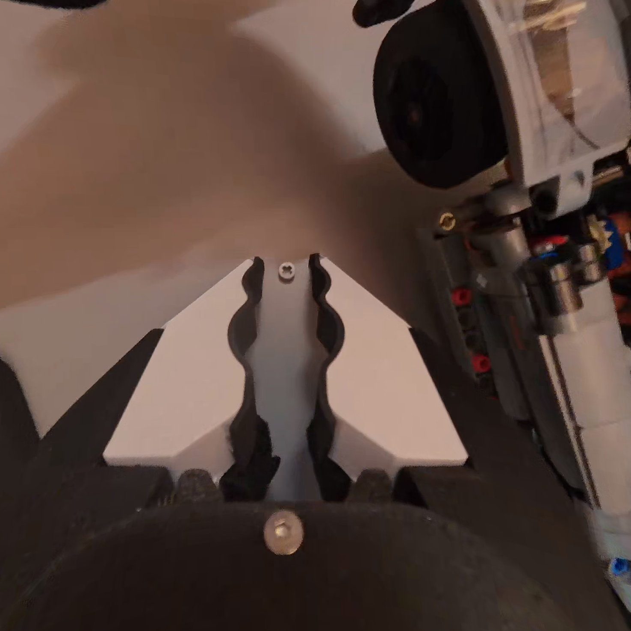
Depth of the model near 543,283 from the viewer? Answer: 8.1 centimeters
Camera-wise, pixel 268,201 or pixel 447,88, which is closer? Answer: Pixel 447,88
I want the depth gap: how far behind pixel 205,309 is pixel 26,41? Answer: 5.0 centimeters
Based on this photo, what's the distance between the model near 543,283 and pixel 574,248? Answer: 1.0 centimeters
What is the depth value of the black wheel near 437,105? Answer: 8.5 centimeters
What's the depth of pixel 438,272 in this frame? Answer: 11.4 centimeters
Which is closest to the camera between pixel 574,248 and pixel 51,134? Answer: Pixel 574,248
